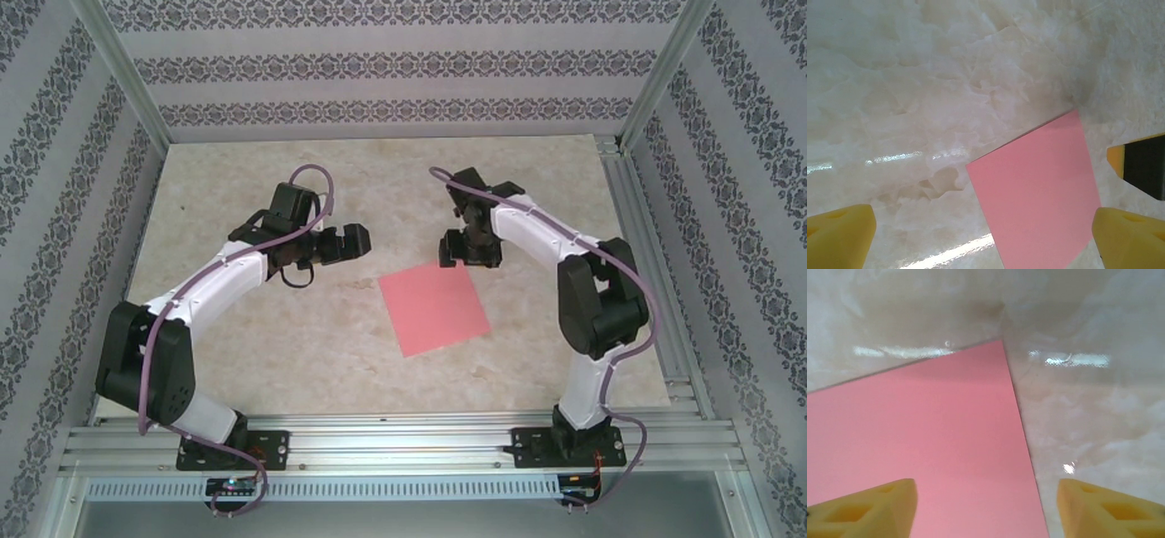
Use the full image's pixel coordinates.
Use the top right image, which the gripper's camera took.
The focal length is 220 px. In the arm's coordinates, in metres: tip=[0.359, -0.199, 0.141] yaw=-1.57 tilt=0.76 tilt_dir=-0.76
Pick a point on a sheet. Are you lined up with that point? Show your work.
Sheet: at (1036, 193)
Spot straight below the gripper: (906, 181)
Gap right in the image ≈ 0.160 m
Gap up in the image ≈ -0.025 m
Image right, in the arm's axes = (cos(yaw), sin(yaw)) = (cos(-1.57), sin(-1.57)) = (0.001, -1.000)
Image up, in the arm's axes = (-sin(yaw), cos(yaw)) = (1.000, 0.001)
Move = gap right × image right + gap up × image up = 0.160 × (0.001, -1.000) + (-0.025) × (1.000, 0.001) = (-0.025, -0.160) m
Target = tip + move = (0.359, -0.199) + (-0.025, -0.160) = (0.334, -0.359) m
Distance to move = √((-0.025)² + (-0.160)²) = 0.162 m
Lined up (within 0.02 m)? 0.162 ≥ 0.02, so no
